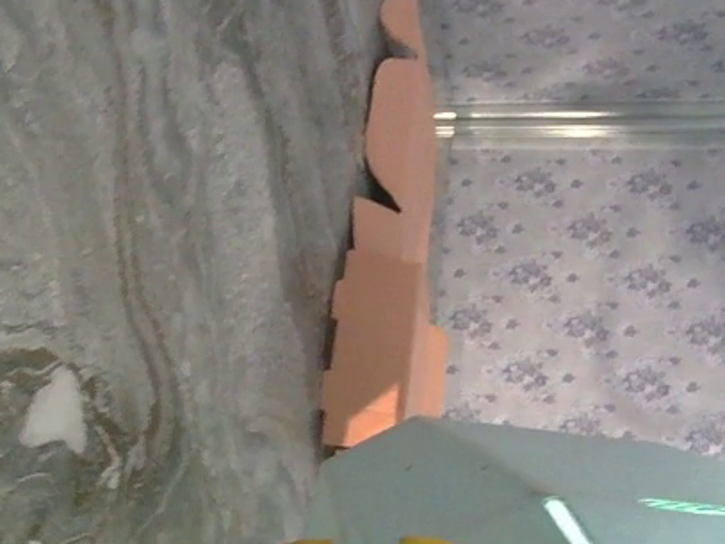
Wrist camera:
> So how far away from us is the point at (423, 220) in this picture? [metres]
0.514 m
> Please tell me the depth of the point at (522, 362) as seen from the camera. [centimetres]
79.1 cm
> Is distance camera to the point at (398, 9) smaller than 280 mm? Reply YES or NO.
NO
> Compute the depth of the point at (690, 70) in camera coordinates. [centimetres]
75.7 cm
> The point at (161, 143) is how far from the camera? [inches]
7.3 in
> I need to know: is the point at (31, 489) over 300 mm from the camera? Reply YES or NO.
NO
